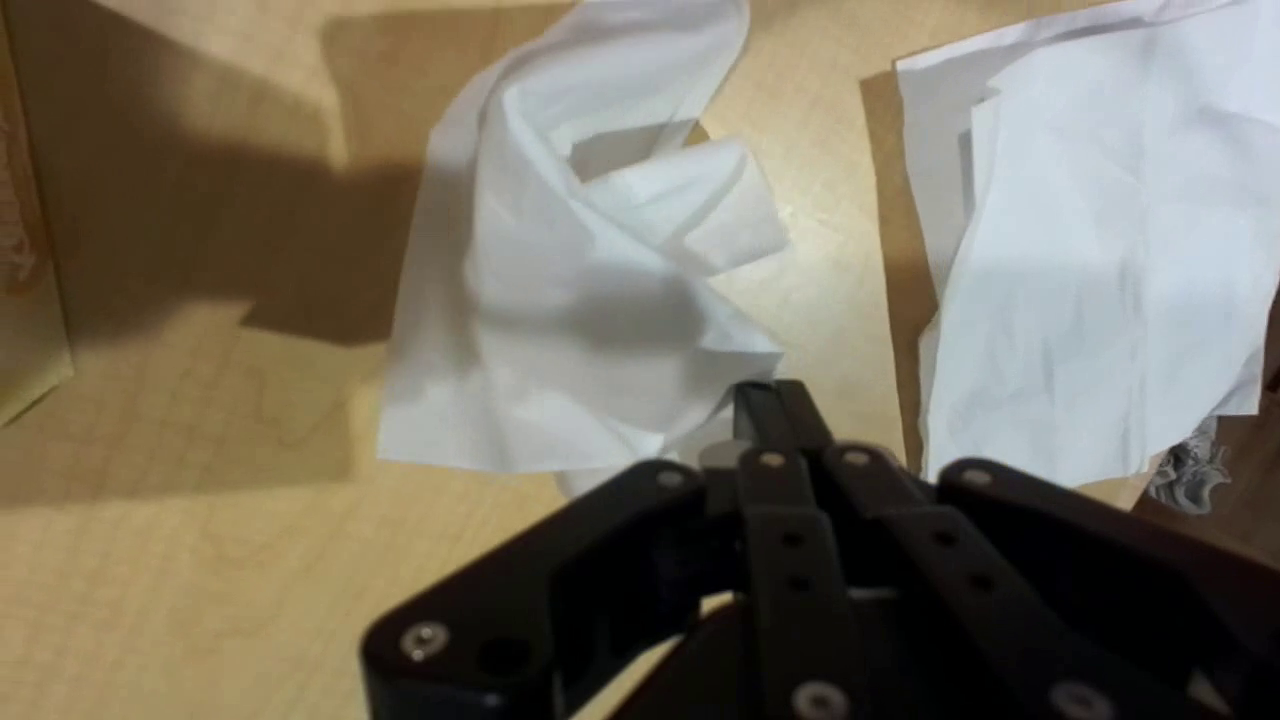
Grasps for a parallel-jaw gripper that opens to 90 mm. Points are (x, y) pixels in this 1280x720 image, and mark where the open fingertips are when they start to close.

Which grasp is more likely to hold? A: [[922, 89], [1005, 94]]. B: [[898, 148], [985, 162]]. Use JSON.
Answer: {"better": "B", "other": "blocked"}

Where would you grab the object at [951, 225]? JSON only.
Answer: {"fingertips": [[878, 219], [1024, 215]]}

